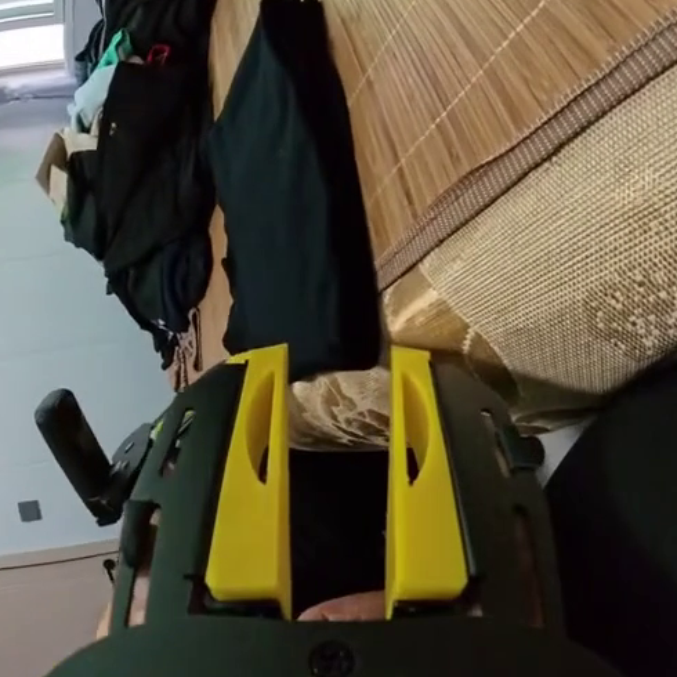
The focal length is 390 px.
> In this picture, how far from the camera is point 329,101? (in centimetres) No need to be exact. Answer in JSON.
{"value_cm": 23}
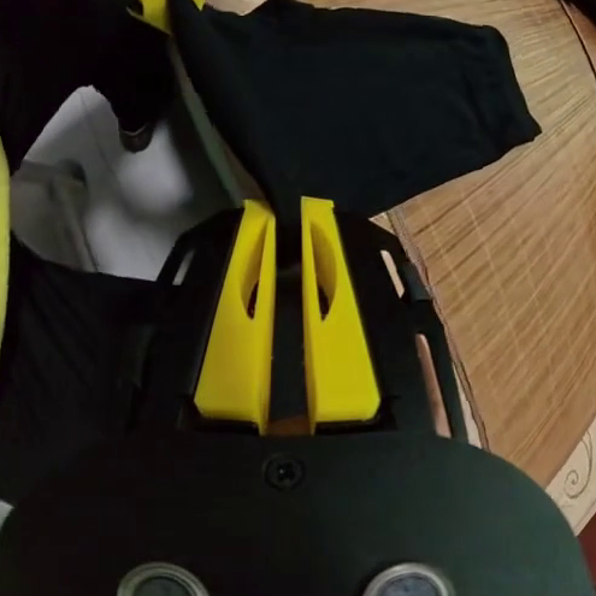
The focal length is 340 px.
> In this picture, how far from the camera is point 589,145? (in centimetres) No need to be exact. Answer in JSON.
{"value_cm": 51}
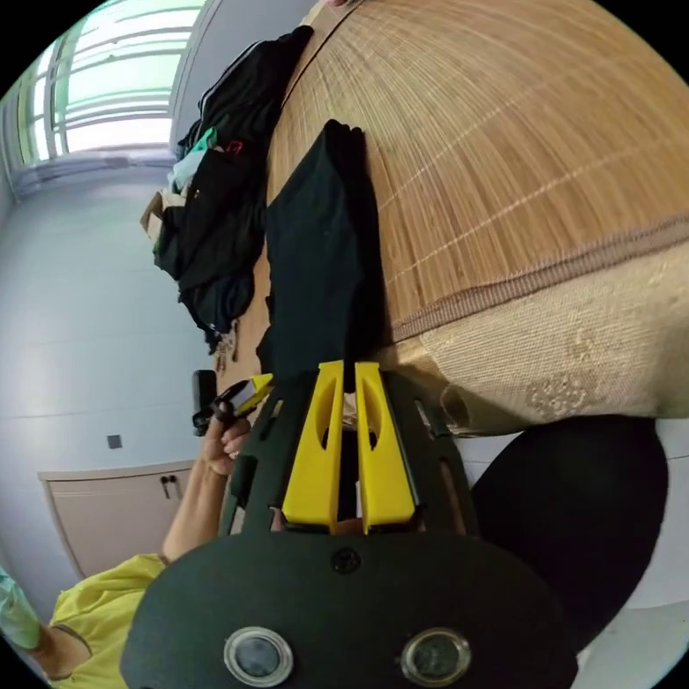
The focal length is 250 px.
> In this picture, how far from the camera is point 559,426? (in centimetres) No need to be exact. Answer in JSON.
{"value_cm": 11}
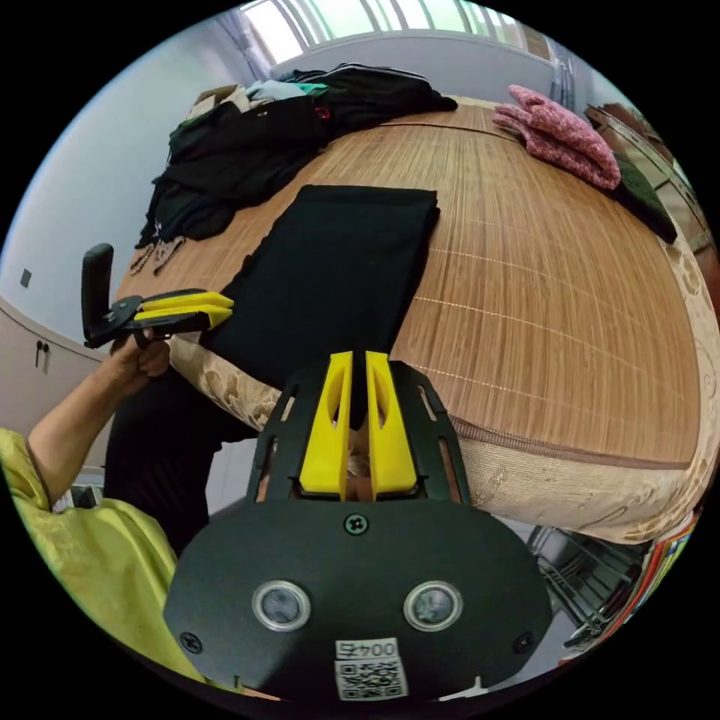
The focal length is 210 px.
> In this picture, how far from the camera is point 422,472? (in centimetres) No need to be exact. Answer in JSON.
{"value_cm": 6}
